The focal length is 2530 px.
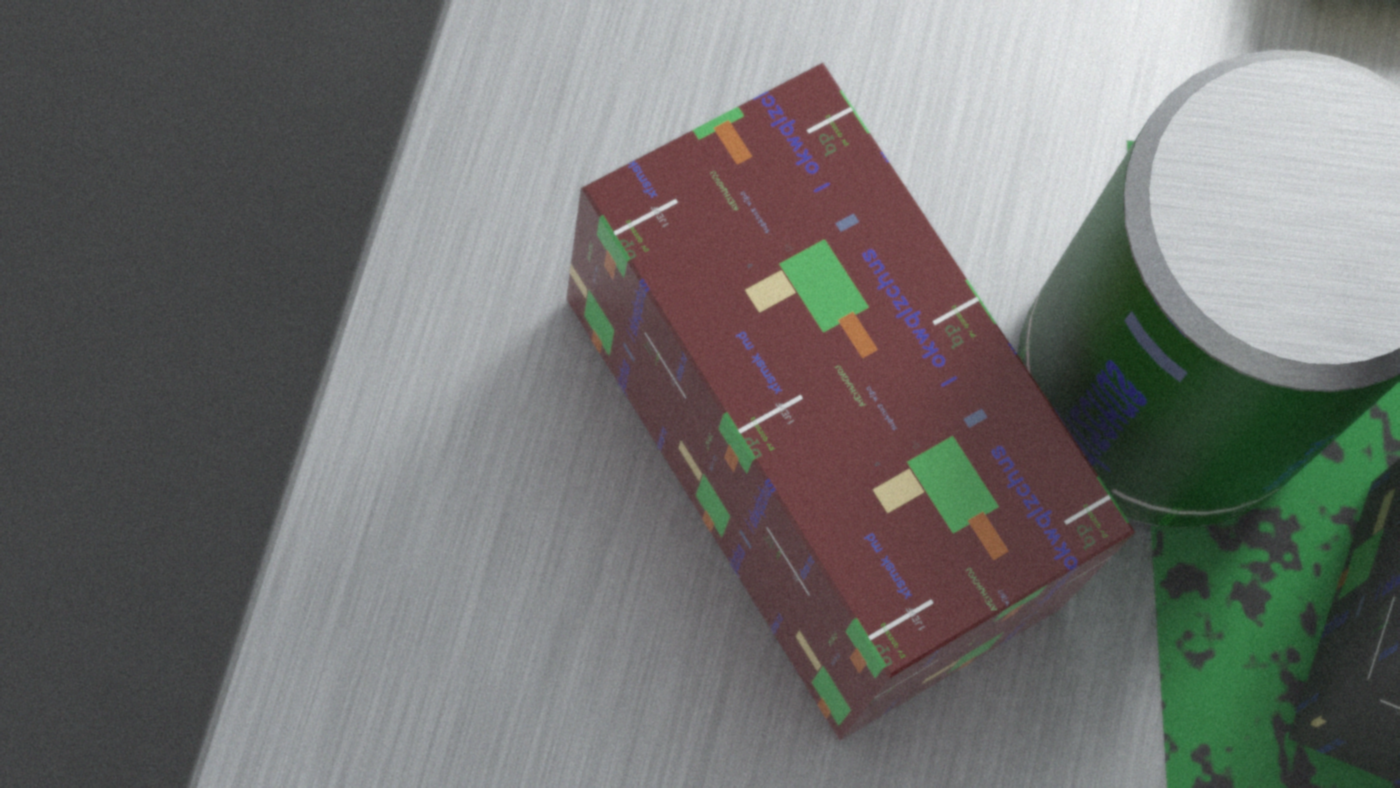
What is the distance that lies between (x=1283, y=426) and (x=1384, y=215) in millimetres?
48

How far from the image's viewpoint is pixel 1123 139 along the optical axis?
0.629m

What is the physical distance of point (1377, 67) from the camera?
25.30 inches

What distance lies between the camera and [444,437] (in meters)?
0.588

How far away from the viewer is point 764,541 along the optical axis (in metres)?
0.545

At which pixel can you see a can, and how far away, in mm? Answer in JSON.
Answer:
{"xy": [1230, 288], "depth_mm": 498}

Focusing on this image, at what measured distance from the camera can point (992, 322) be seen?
53.6 cm

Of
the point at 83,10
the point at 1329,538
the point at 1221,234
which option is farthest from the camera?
the point at 83,10

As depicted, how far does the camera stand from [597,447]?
0.590m

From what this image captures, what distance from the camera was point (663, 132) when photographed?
0.618m

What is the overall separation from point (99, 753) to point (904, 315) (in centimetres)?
89.0

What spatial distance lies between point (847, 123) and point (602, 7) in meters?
0.104

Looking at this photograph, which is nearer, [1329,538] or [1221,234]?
[1221,234]

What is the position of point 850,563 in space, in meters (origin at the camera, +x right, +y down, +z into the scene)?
(0.031, 0.035, 0.516)

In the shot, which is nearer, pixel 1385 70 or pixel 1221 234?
pixel 1221 234

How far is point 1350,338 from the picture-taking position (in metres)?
0.497

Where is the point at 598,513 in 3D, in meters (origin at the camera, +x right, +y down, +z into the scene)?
(-0.024, 0.028, 0.585)

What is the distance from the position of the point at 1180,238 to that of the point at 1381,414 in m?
0.137
